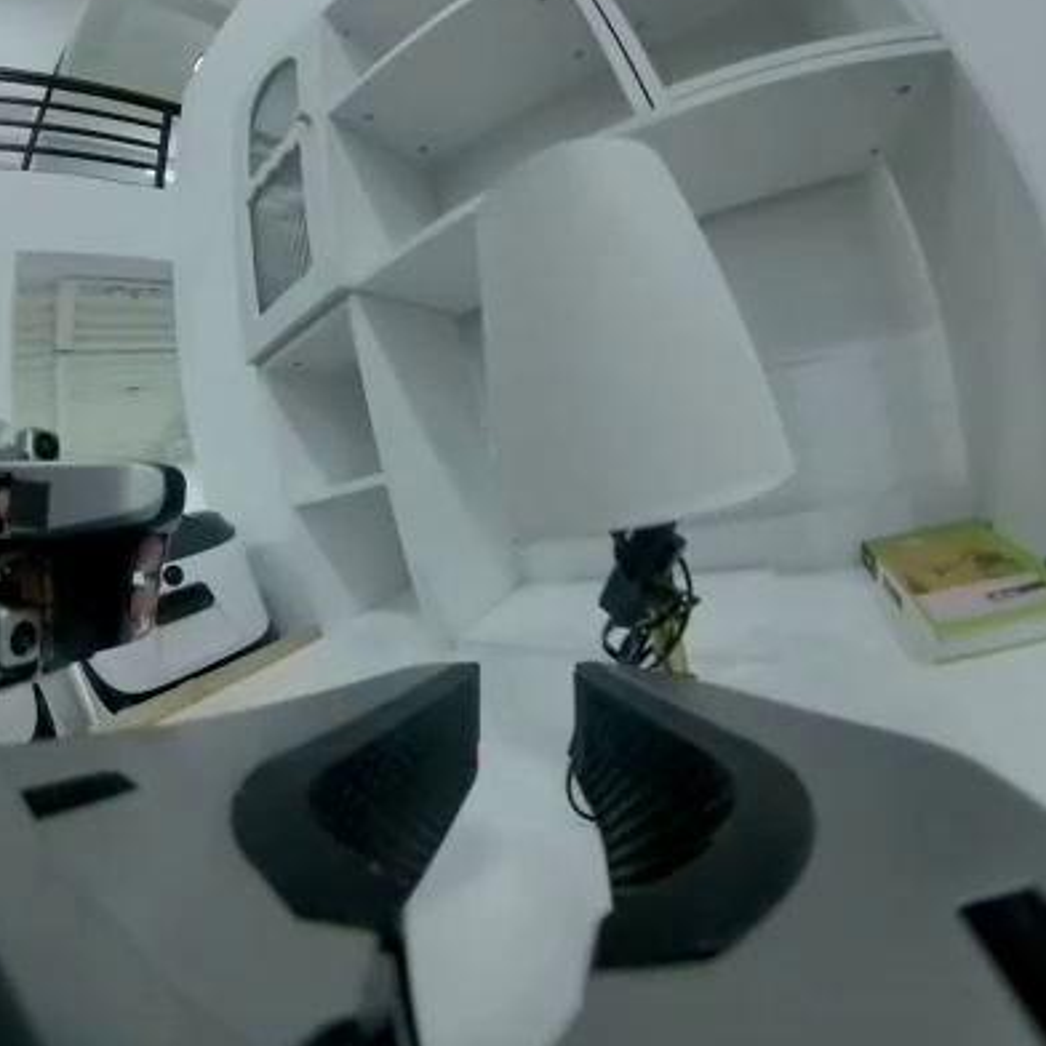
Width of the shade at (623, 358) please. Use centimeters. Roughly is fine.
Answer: About 11 cm across.
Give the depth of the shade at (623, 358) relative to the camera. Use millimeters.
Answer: Its depth is about 146 mm.
